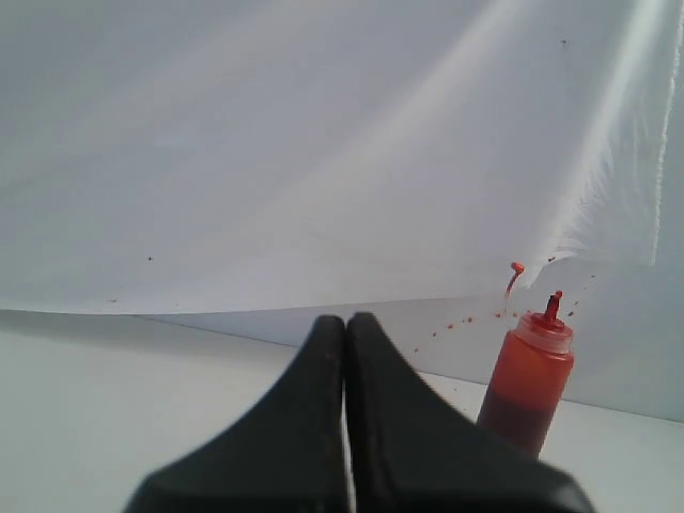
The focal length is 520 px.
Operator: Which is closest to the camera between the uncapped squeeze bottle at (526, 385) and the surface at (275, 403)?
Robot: The closer one is the surface at (275, 403).
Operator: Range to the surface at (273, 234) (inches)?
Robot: Depth: 25 in.
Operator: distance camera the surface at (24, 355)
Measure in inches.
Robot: Somewhere near 22 in.
